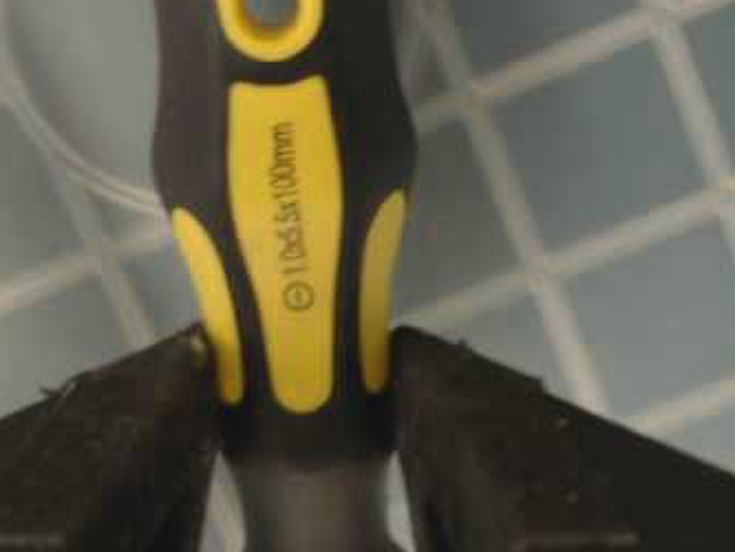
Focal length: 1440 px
how far away is the screwdriver at (283, 277) from the camera in this shot
Reply in plain English.
=> It's about 14 centimetres away.
how far away is the spot at pixel (137, 104) from the camera in this shot
Reply in plain English.
=> It's about 19 centimetres away.
how far away is the spot at pixel (71, 193) from the camera in this shot
Reply in plain English.
=> It's about 19 centimetres away.
